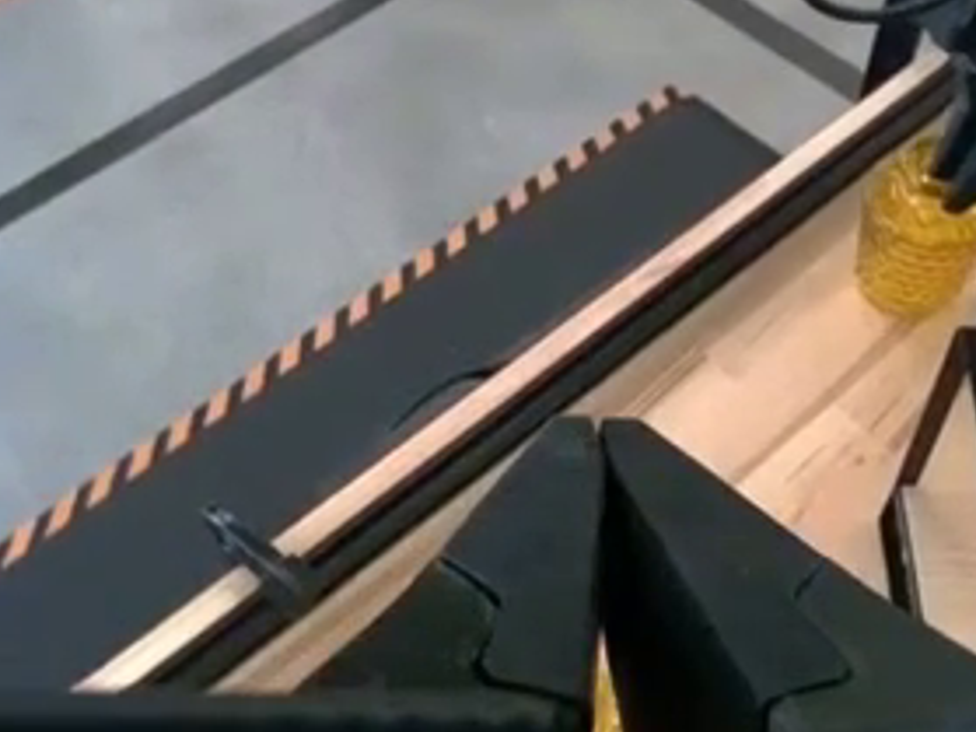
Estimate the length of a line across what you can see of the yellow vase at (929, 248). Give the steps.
True span ≈ 8.1 cm
Opposite edges: (869, 184), (963, 283)
Span in the image = sqrt((963 - 869)^2 + (283 - 184)^2) = 137 px
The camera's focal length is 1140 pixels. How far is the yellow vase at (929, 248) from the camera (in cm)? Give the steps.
Depth = focal length * true span / span in the image = 1140 * 8.1 / 137 = 67.4 cm
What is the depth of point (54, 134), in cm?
205.3
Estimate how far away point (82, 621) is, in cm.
146.9
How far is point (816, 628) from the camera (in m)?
0.065
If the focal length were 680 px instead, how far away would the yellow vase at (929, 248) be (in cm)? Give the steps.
Depth = focal length * true span / span in the image = 680 * 8.1 / 137 = 40.2 cm
